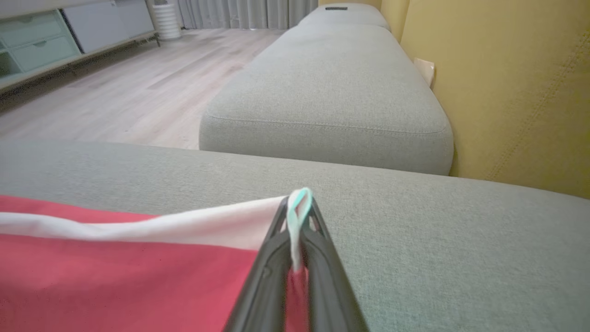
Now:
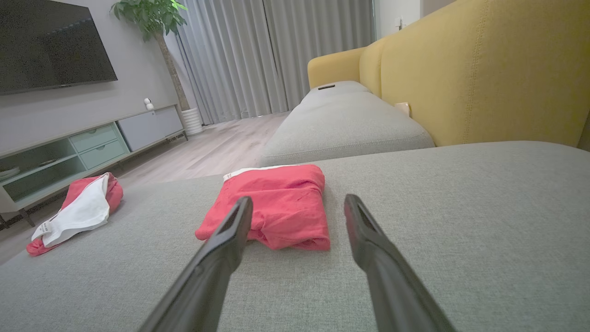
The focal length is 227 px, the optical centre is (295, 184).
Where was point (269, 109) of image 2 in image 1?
[265, 21]
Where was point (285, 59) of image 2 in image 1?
out of view
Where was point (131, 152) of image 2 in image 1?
[83, 54]
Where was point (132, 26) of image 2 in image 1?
out of view
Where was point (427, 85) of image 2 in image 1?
[475, 49]
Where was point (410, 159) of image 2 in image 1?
[417, 230]
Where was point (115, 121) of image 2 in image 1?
[59, 8]
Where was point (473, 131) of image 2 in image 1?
[521, 153]
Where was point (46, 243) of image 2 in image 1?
out of view
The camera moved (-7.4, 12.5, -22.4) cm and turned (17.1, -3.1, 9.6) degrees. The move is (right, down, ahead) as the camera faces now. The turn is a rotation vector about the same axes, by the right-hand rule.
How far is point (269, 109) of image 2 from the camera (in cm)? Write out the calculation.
Match in image 1: (265, 21)
Lens distortion: small
Corrected for the turn = (265, 21) rotated by (-17.1, 3.1, -9.6) degrees = (263, 113)
Shift in x = 263 - 269 = -6 px, too small to triangulate
Depth by eye ~ 392.6 cm
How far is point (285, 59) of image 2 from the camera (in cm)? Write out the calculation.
Match in image 1: out of view, so can't triangulate
Depth by eye ~ 353.2 cm
